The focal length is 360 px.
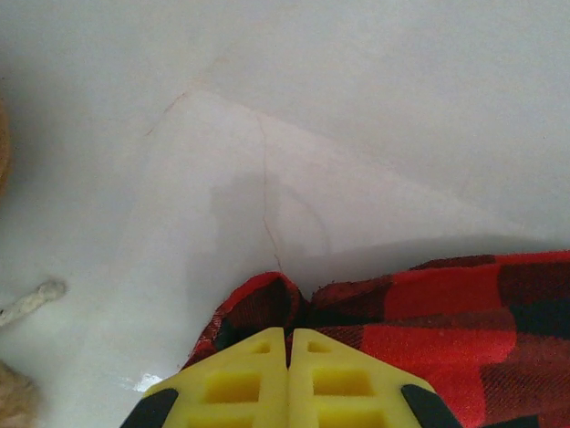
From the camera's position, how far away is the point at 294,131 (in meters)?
0.155

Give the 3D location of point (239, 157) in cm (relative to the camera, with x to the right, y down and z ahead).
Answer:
(-1.9, -2.4, 15.3)

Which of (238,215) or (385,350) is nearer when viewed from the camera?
(385,350)

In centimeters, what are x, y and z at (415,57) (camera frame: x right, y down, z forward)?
(5.8, -7.0, 15.9)

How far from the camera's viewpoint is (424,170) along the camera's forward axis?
16.2 cm

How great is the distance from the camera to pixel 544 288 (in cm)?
14.2

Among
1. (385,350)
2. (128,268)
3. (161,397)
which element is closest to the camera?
(161,397)

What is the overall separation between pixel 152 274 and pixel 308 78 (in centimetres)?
10.6

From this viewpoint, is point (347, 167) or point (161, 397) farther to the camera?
point (347, 167)

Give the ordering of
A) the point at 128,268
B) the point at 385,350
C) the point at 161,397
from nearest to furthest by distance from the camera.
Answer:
the point at 161,397, the point at 385,350, the point at 128,268

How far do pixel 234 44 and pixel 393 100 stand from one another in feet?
0.239

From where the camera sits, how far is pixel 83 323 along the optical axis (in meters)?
0.148

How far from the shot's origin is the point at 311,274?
0.518 feet

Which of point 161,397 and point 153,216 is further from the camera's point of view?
point 153,216

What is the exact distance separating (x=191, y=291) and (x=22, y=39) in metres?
0.122

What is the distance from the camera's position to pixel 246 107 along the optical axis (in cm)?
15.2

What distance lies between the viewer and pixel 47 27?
0.466ft

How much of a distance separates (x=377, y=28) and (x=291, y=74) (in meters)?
0.043

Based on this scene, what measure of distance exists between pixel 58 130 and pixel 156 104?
4.0cm

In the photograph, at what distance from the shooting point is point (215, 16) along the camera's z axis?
14.9 cm

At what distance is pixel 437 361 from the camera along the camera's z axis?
0.410 ft

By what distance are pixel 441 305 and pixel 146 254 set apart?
121 mm

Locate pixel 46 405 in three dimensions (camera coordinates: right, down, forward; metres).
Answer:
(-0.100, 0.080, 0.148)
